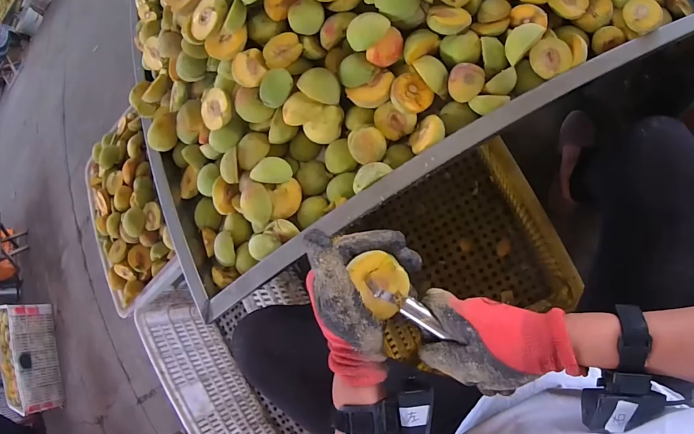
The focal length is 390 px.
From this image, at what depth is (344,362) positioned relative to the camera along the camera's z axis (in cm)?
32.8

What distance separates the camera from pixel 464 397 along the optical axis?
16.62 inches

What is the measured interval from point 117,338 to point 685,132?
5.510ft

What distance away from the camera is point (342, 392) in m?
0.33

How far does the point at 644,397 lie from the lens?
0.676 ft

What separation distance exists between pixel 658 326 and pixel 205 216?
0.62 metres

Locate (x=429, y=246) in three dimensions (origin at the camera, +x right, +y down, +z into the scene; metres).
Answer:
(0.189, 0.067, 0.884)

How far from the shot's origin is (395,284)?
34.0 cm

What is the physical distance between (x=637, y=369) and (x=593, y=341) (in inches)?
1.71

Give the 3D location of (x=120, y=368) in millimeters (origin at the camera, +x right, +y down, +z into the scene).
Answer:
(-901, 522, 1224)

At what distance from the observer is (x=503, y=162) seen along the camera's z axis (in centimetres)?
61.7

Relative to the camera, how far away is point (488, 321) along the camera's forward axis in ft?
0.92

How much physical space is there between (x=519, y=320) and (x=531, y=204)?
1.178ft

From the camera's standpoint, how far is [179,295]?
3.158 feet

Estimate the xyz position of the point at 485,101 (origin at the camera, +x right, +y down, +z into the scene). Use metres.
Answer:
(0.166, -0.149, 0.451)

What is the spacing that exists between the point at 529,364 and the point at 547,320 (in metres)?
0.04

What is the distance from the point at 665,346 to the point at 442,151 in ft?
1.07

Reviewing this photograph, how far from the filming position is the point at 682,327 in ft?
0.66
